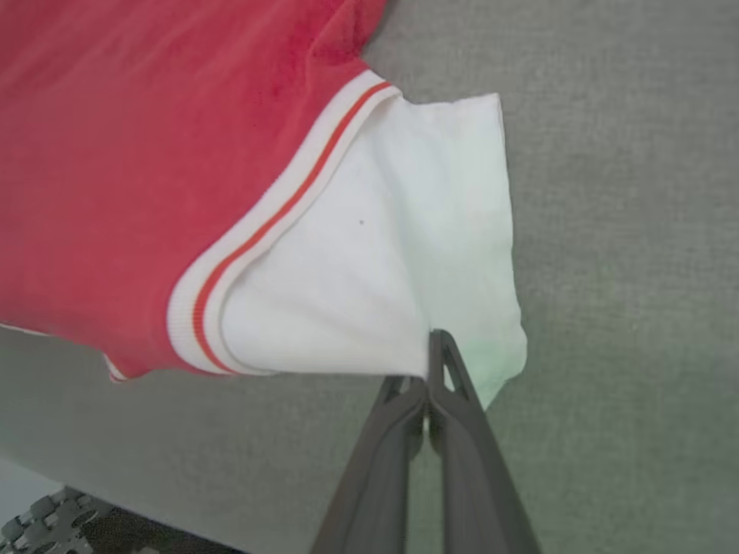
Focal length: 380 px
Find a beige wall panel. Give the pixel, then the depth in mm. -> Not in this picture.
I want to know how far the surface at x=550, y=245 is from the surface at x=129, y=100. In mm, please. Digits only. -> 232
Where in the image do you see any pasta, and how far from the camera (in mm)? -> Not in view.
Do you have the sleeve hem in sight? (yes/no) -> Yes.
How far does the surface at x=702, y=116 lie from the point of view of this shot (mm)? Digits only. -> 133
